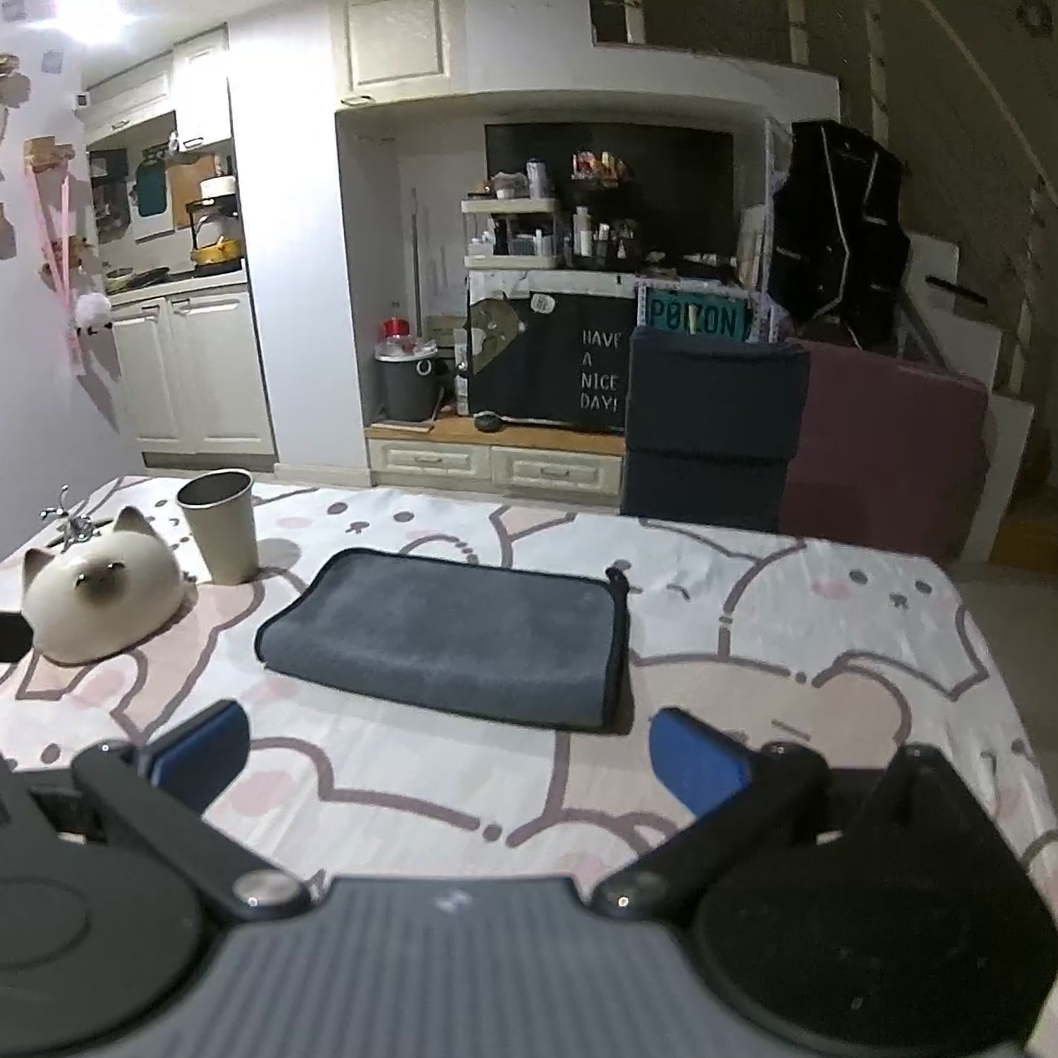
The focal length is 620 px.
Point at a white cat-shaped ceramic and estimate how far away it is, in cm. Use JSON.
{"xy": [96, 597], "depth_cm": 51.4}
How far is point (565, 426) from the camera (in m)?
2.256
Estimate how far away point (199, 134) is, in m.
1.877
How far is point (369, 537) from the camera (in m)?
0.701
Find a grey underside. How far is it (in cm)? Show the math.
Pixel: (416, 631)
Opposite edges: (282, 615), (609, 658)
Size in pixels = √((609 - 282)² + (658 - 615)²) = 330 px
Physical size ≈ 28.7 cm
Distance = focal length × physical size / size in pixels = 620 × 28.7 / 330 = 53.9 cm
